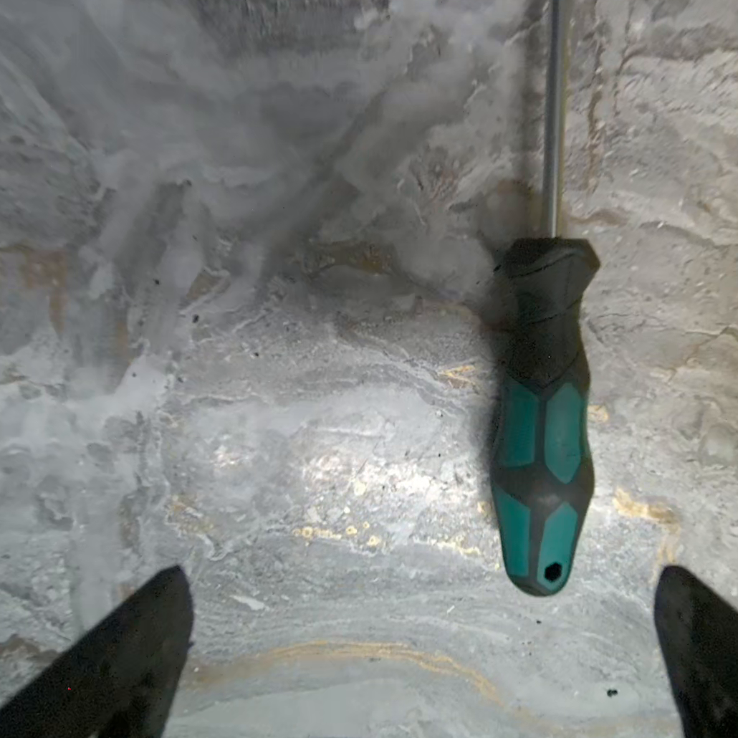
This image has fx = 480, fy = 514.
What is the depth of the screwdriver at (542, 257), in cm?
13.6
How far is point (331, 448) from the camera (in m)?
0.16
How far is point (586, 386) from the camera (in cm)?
14.3
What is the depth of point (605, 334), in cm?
16.7
